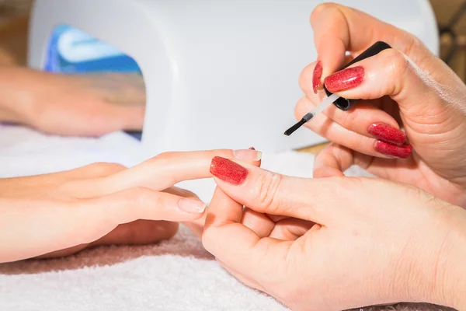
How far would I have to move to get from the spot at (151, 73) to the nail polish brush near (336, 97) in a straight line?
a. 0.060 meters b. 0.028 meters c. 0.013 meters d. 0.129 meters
d
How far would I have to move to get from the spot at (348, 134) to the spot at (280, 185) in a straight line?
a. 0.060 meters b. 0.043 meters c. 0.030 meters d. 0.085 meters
d
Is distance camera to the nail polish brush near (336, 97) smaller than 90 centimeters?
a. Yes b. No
a
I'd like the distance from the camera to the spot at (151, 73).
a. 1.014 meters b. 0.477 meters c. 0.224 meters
b
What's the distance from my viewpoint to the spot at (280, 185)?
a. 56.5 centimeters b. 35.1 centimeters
b
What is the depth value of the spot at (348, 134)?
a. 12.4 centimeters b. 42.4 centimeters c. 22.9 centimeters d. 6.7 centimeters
b
